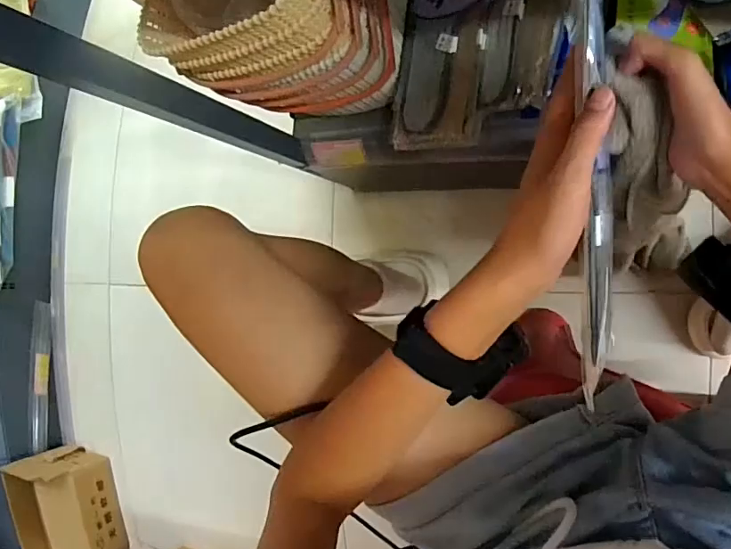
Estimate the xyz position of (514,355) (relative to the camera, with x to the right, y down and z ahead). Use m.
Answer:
(0.096, 0.053, 0.347)

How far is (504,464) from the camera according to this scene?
1.200 ft

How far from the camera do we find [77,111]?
1207mm

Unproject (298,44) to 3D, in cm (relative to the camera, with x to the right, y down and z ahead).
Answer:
(-6.7, -18.8, 43.4)

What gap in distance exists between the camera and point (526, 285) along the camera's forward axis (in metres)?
0.28

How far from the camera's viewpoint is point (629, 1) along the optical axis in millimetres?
453

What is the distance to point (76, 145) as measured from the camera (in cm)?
120.0

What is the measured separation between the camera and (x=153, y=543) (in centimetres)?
109.6

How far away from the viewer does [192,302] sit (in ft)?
1.28

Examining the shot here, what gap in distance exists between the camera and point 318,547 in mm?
294

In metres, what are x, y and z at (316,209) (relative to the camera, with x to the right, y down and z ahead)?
(-0.088, -0.112, 0.960)

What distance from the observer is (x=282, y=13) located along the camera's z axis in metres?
0.39
